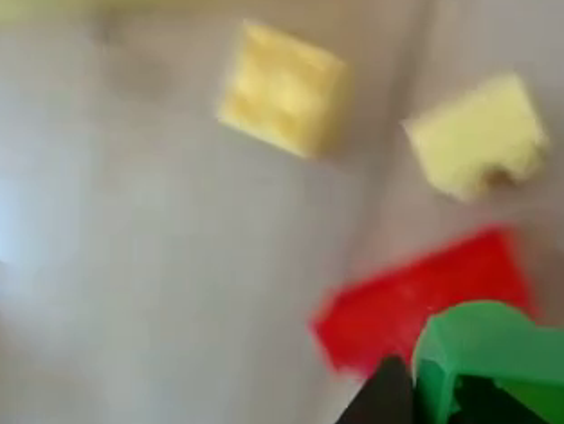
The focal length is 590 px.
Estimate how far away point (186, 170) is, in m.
0.213
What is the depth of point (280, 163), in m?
0.204
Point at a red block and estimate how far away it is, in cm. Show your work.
Location: (368, 325)
Edge pixels: (321, 341), (517, 270)
Size in the image = √((517 − 321)² + (341 − 270)²) = 208 px
True size ≈ 6.1 cm
Distance = focal length × true size ÷ size in the image = 590 × 6.1 ÷ 208 = 17.3 cm
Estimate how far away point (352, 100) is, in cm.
19.4
